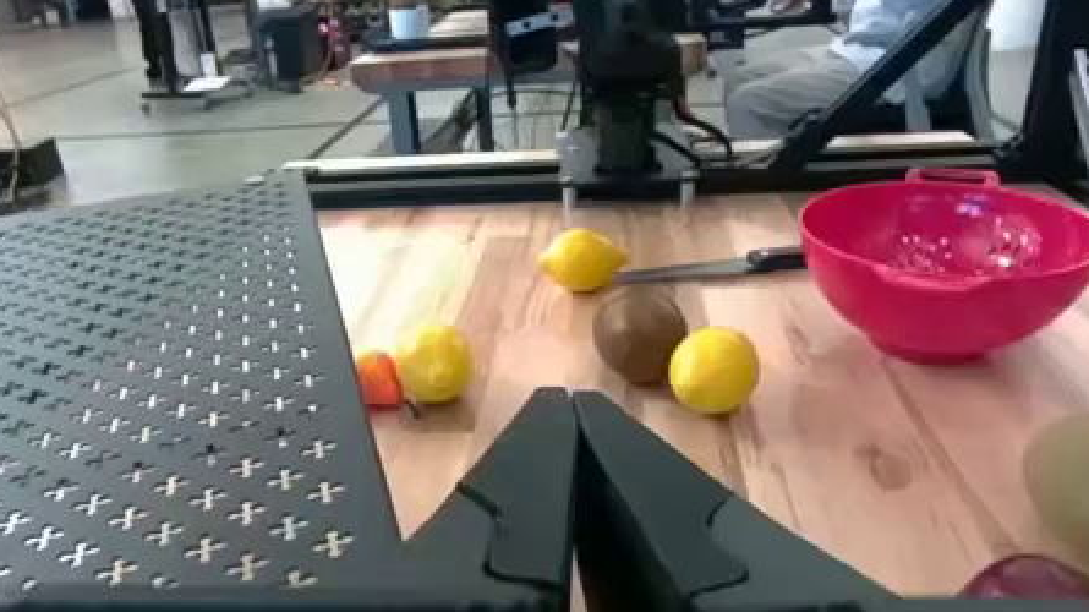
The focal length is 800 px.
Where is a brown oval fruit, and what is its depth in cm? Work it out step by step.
Location: (637, 324)
Edges: (616, 371), (657, 295)
Size in pixels = √((657 − 616)² + (371 − 295)²) = 86 px
Real size ≈ 4.9 cm
Distance from the camera = focal length × real size / size in pixels = 800 × 4.9 / 86 = 45.6 cm
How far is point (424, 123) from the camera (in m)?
2.122
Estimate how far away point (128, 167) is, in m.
4.472
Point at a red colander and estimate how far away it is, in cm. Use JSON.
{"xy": [987, 285], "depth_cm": 37.5}
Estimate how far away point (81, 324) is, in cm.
25.3
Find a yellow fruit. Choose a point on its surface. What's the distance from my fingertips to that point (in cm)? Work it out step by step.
Where the fingertips would meet: at (572, 441), depth ≈ 11.0 cm
Yellow fruit: at (715, 365), depth ≈ 39.6 cm
Forward = object depth − fingertip depth = 39.6 − 11.0 = 28.6 cm
Right of the fingertips ≈ 9.8 cm
Down from the fingertips ≈ 1.2 cm
Straight-line distance = √(forward² + right² + down²) = √(28.6² + 9.8² + 1.2²) = 30.3 cm
